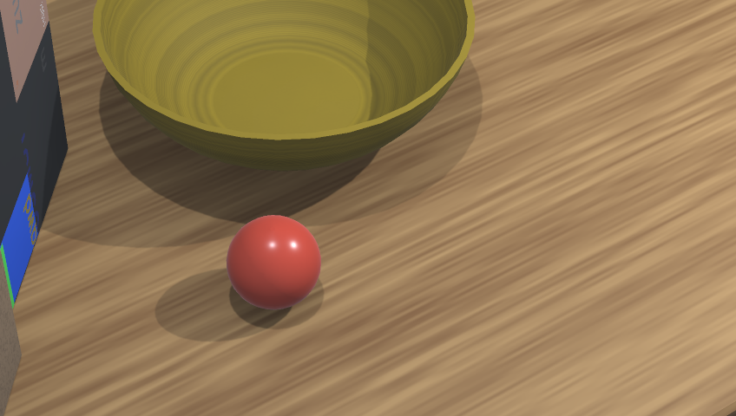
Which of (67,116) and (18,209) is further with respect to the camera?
(67,116)

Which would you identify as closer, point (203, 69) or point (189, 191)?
point (189, 191)

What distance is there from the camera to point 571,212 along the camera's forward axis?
0.624 m

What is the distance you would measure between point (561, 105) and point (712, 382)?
155 millimetres

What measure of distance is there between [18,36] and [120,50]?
0.084 metres

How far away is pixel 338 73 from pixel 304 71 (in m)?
0.014

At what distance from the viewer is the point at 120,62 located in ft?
2.084

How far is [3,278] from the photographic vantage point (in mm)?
534

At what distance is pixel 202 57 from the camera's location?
2.225 ft

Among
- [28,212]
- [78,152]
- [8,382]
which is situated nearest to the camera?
[8,382]

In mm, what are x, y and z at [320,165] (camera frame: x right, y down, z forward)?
(-18, -16, 607)

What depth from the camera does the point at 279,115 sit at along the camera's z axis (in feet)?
2.153

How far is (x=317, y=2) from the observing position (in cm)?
69.4

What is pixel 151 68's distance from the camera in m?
0.656

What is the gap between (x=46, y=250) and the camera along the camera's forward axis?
1.979 ft

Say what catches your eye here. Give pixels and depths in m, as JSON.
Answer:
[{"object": "ball", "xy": [273, 262], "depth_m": 0.560}]

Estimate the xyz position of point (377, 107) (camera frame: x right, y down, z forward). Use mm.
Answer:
(4, -42, 660)

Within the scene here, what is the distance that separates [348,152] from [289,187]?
0.138 ft
